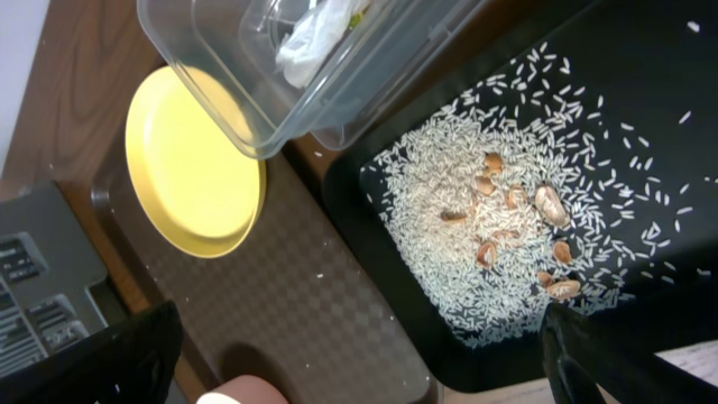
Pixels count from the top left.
Input: What's the left/right, up/down, in/out move that gets the jaws onto the black tray near <624, 29>?
[A] right 0.144 m, down 0.074 m, forward 0.144 m
[B] left 0.144 m, up 0.074 m, forward 0.144 m
[C] left 0.144 m, down 0.074 m, forward 0.144 m
[D] right 0.144 m, up 0.074 m, forward 0.144 m
Output: D
Input: How much does the wrist need to advance for the fingertips to be even with the yellow plate near <198, 181>?
[A] 0.869 m
[B] 0.274 m
[C] 0.154 m
[D] 0.488 m
Output: B
Input: How far left or right should I steer the arm to line up with the yellow plate near <198, 181>?
[A] left 0.164 m
[B] right 0.164 m
Output: A
